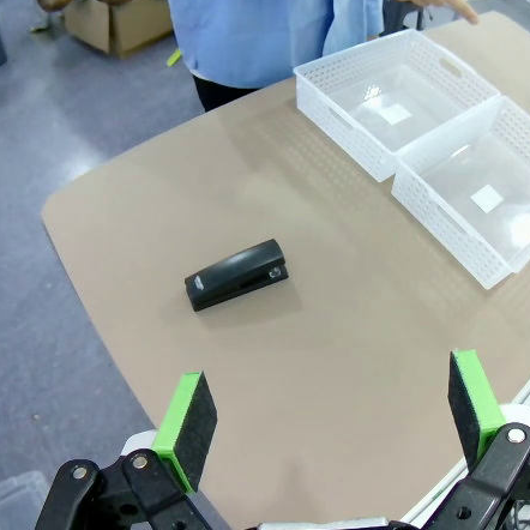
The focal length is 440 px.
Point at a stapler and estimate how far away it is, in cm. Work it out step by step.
Position in the image: (236, 273)
Endpoints: (187, 293), (283, 257)
Apparent size = √((283 − 187)² + (293 − 257)²) = 103 px
True size ≈ 11.4 cm
Depth = focal length × true size ÷ apparent size = 440 × 11.4 ÷ 103 = 48.7 cm
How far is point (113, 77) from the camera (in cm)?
206.1
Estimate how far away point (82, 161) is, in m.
1.756
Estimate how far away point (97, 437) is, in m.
1.189
